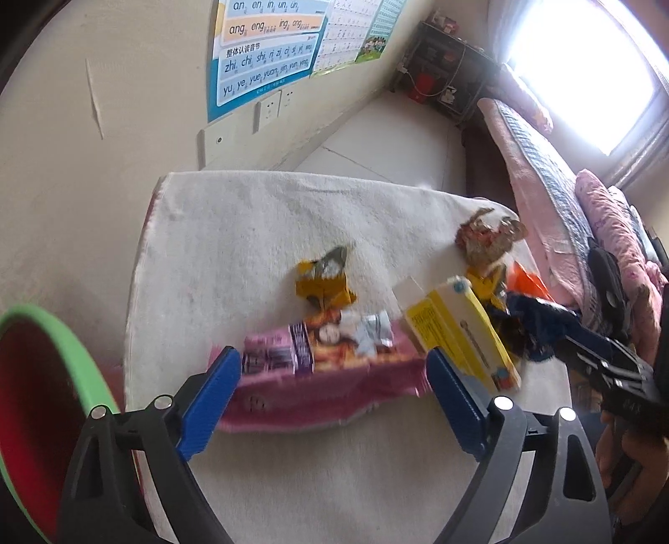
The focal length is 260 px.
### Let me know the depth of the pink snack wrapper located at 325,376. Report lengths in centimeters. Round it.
around 13 cm

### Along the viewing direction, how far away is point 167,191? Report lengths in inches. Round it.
around 8 in

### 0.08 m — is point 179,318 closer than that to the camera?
no

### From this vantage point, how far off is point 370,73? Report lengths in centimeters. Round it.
around 101 cm

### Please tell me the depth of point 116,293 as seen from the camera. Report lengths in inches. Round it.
around 13 in

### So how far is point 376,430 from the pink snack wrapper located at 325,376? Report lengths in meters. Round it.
around 0.08 m

